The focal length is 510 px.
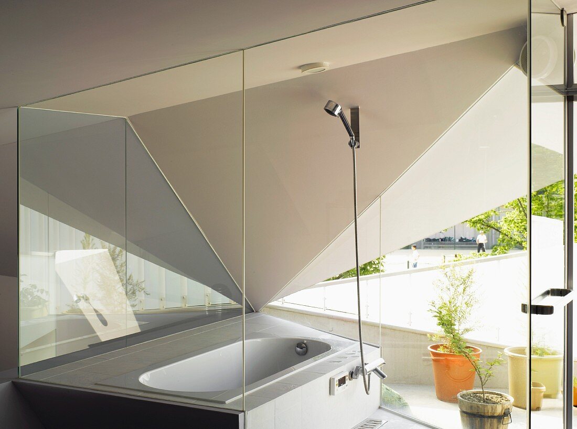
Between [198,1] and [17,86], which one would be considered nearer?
[198,1]

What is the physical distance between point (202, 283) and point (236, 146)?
81 cm

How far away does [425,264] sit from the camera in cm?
223

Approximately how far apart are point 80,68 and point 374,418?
232 centimetres

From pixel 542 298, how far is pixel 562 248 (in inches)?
25.2

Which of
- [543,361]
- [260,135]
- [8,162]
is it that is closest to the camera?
[543,361]

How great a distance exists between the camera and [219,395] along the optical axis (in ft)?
8.62

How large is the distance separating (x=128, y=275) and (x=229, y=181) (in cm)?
106

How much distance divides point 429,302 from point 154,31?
5.43 ft

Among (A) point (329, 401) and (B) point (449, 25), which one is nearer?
(B) point (449, 25)

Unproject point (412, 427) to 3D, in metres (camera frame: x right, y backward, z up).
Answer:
(0.55, -2.29, -0.95)

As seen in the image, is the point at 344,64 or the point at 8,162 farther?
the point at 8,162

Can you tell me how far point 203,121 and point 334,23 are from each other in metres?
0.89

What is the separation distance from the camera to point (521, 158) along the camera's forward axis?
1932mm

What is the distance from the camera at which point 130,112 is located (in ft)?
10.3

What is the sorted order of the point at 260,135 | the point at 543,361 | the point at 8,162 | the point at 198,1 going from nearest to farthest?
the point at 198,1 → the point at 543,361 → the point at 260,135 → the point at 8,162

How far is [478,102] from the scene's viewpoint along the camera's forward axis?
2062 millimetres

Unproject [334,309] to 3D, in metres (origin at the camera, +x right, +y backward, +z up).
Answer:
(0.23, -2.57, -0.48)

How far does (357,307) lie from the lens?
2.51m

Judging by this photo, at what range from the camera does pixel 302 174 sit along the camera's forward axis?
260cm

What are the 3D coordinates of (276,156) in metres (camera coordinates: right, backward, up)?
(-0.06, -2.63, 0.30)

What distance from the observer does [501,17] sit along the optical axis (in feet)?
6.44

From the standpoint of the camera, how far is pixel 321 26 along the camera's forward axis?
7.62 feet
